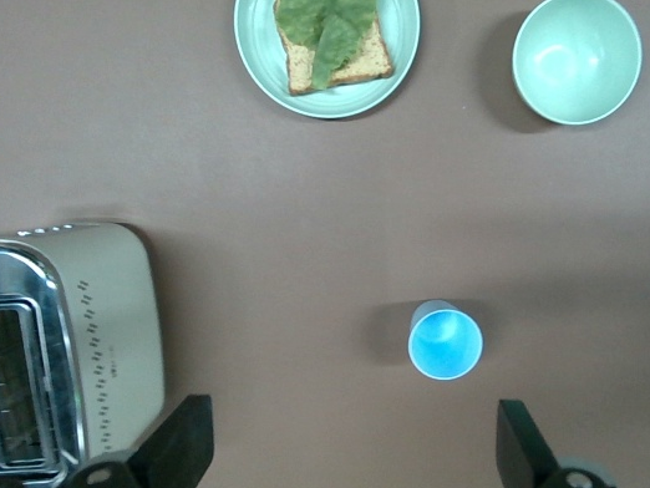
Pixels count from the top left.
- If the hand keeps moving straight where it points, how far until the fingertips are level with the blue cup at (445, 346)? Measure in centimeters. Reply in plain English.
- The fingertips would come level with the blue cup at (445, 346) after a forward move of 40.2 centimeters.
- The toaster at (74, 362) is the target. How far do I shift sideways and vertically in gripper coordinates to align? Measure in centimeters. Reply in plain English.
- The alignment correction needed for the toaster at (74, 362) in the tool frame is 25.4 centimeters left and 6.0 centimeters down.
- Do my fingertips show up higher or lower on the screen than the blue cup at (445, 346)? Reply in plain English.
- In the photo, the fingertips appear lower than the blue cup at (445, 346).
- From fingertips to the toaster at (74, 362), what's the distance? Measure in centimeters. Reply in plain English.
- The toaster at (74, 362) sits 35.2 centimeters from the gripper's fingertips.
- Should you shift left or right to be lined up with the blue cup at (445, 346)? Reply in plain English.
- The blue cup at (445, 346) is positioned to the gripper's right.
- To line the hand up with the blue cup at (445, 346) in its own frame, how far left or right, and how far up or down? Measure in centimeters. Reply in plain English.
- The alignment correction needed for the blue cup at (445, 346) in the tool frame is 8.0 centimeters right and 9.6 centimeters down.
